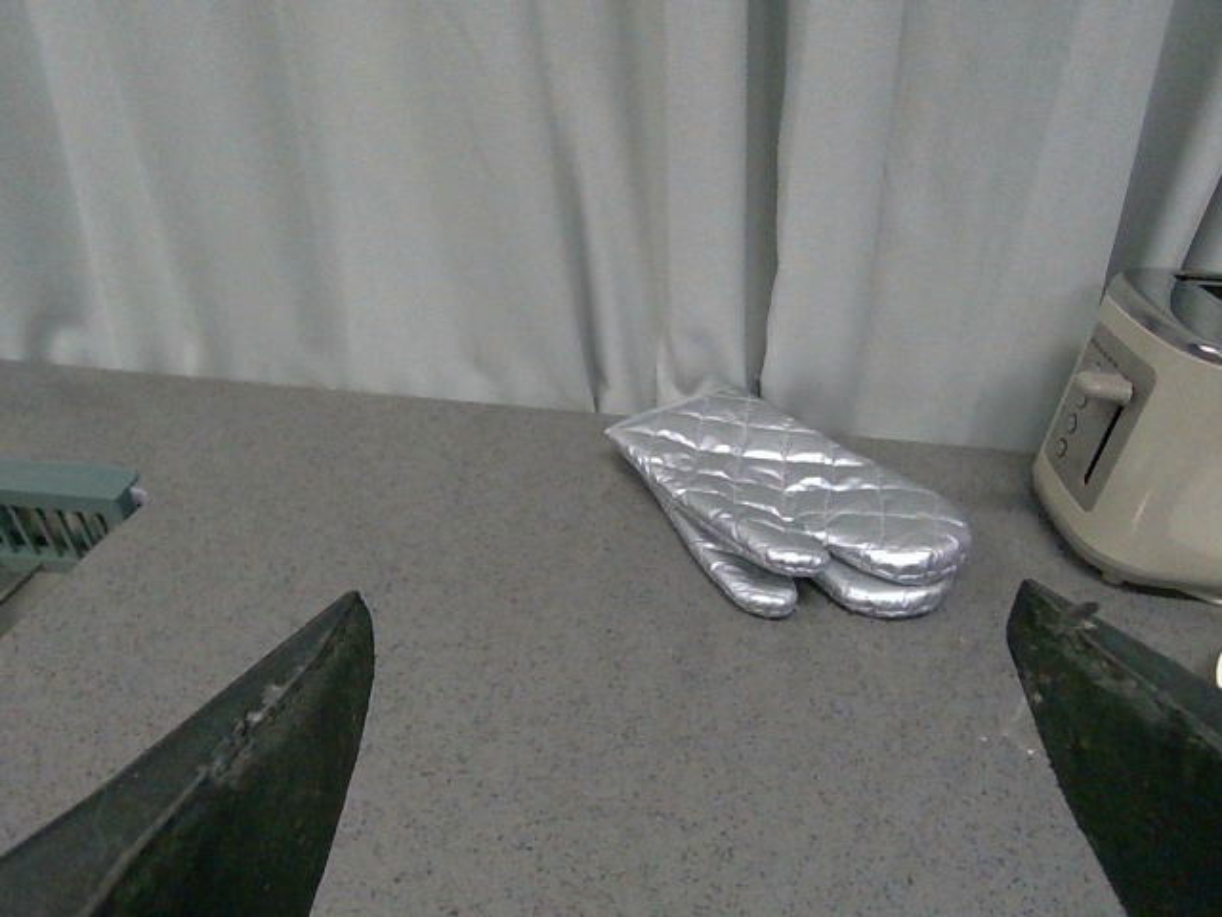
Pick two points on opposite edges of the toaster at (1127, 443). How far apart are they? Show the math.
Real size ~ 21.6 cm
Endpoints: (1127, 272), (1127, 581)
Apparent size = 581 - 272 = 309 px
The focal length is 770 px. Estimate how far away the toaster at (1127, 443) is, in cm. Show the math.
Depth = focal length * real size / apparent size = 770 * 21.6 / 309 = 53.8 cm
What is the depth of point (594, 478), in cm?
63.7
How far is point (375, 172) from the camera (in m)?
0.633
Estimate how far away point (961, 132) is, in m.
0.555
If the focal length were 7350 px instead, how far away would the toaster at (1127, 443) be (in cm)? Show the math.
Depth = focal length * real size / apparent size = 7350 * 21.6 / 309 = 513.8 cm
